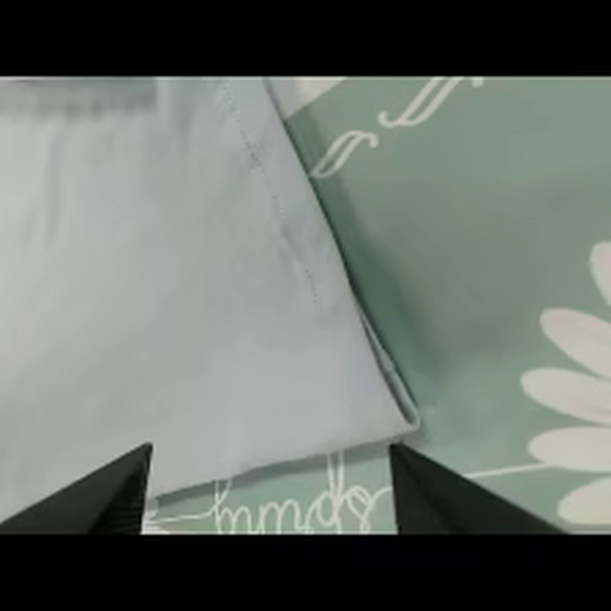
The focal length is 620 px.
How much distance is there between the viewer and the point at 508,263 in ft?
0.618

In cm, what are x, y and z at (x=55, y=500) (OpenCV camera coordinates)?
(-5.0, 3.8, 14.8)

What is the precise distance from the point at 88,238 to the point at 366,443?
0.576 ft

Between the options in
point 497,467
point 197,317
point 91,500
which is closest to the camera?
point 91,500

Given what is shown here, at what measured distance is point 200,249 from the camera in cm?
27.0

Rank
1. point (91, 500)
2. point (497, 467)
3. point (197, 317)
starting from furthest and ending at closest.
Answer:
point (197, 317) → point (497, 467) → point (91, 500)

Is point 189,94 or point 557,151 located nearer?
point 557,151

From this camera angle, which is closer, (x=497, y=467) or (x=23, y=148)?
(x=497, y=467)

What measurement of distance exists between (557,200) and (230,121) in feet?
0.411

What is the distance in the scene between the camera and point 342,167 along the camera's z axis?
0.218m

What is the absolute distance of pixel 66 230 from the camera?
324 mm

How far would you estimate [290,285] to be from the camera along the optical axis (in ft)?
0.803

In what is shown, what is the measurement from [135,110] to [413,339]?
0.157 metres

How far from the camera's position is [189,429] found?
0.306 metres

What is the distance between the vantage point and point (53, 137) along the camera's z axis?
30.8 centimetres

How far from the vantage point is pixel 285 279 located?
0.246m

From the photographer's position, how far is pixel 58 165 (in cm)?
31.2

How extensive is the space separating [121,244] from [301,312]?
10.8 cm

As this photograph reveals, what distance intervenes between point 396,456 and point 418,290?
0.057 meters

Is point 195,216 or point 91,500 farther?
point 195,216

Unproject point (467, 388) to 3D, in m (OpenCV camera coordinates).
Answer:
(0.066, 0.016, 0.205)

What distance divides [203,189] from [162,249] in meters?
0.039

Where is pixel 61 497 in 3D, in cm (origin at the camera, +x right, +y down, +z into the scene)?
(-4.9, 3.8, 15.0)
